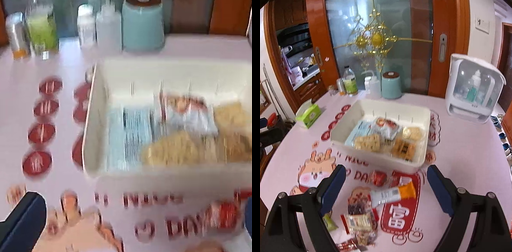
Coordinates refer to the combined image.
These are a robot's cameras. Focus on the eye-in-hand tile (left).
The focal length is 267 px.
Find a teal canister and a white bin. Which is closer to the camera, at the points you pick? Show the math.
Teal canister: pixel (144, 25), depth ≈ 59.5 cm
White bin: pixel (187, 177), depth ≈ 35.3 cm
Depths: 35.3 < 59.5
Closer to the camera: white bin
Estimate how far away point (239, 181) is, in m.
0.374
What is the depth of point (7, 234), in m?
0.078
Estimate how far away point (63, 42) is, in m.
0.693
